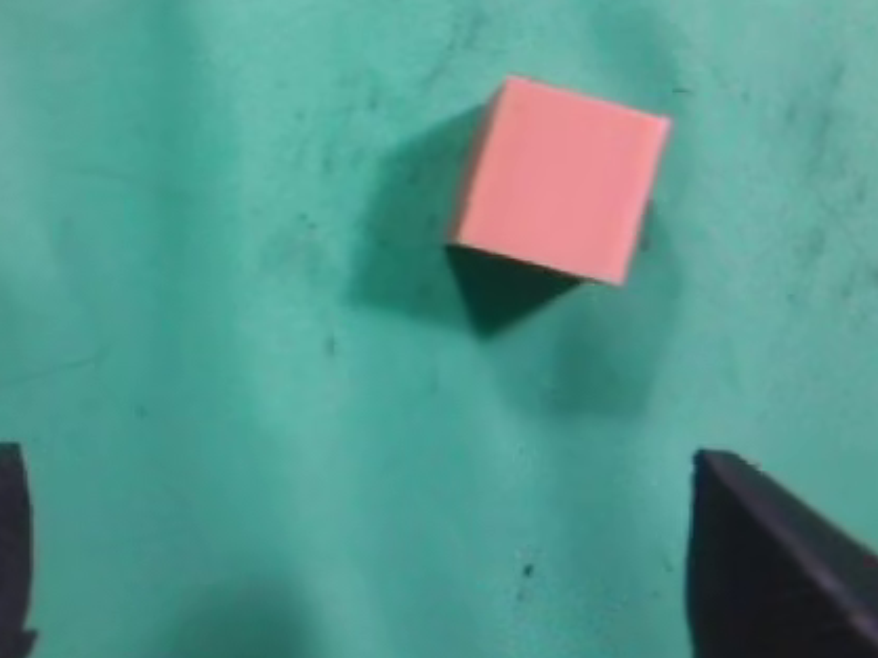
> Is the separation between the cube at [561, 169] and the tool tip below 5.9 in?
yes
